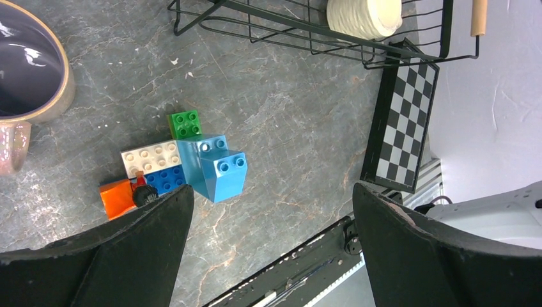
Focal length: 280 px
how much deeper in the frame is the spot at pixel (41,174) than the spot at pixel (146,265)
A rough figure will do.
8 inches
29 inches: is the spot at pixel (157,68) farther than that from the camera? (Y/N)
N
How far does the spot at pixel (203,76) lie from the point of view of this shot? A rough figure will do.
15 inches
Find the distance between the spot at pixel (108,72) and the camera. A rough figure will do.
13 inches
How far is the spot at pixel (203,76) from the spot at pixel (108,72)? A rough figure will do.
5 inches
